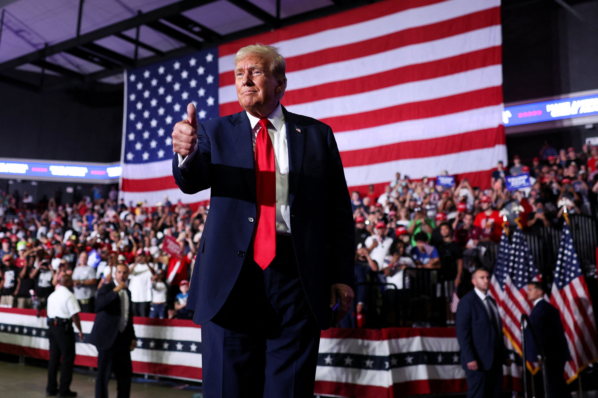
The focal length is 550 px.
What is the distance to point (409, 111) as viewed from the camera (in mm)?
13672

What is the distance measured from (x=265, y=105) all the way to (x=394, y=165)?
11789mm

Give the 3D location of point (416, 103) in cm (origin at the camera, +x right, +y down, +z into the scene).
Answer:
(293, -240, 1359)

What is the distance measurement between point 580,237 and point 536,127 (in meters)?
8.85

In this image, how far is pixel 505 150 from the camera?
12.2 m

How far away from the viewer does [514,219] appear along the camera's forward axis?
9125mm

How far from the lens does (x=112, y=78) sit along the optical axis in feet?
86.6

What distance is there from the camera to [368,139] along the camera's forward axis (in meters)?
14.2

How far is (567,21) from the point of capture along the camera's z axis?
54.7 feet

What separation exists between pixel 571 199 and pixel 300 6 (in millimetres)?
10214

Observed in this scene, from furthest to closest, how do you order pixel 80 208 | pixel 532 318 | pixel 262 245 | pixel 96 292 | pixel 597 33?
pixel 80 208 → pixel 597 33 → pixel 96 292 → pixel 532 318 → pixel 262 245

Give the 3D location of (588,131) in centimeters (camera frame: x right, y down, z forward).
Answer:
(845, -198, 1588)

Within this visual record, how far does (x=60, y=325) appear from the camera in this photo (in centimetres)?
786

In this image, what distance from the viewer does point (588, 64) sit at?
1612 centimetres

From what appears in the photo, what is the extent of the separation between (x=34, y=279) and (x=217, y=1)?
9.54 m

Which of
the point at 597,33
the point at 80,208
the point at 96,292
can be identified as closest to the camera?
the point at 96,292

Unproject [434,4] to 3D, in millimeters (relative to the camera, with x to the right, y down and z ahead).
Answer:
(3359, -4837, 13523)

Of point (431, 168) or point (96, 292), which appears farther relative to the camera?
point (431, 168)

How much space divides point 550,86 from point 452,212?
895cm

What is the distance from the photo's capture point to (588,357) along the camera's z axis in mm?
7109

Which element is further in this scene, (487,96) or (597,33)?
(597,33)

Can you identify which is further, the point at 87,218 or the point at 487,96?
the point at 87,218

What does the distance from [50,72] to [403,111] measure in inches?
777
